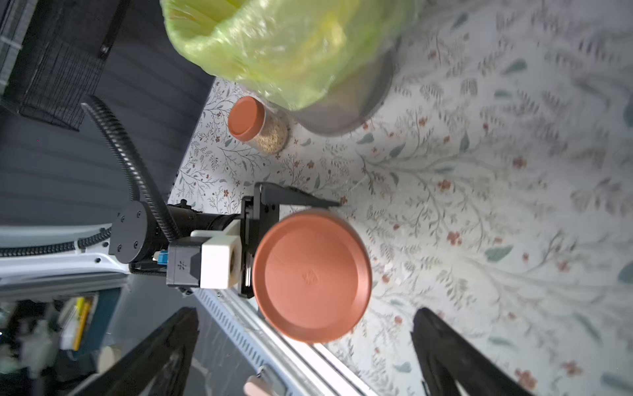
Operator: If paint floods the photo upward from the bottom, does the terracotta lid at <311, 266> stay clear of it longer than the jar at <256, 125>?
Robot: no
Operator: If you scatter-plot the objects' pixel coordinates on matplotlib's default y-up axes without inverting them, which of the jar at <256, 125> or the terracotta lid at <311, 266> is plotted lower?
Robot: the jar
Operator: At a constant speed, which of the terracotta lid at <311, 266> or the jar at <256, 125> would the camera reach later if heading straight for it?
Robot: the jar
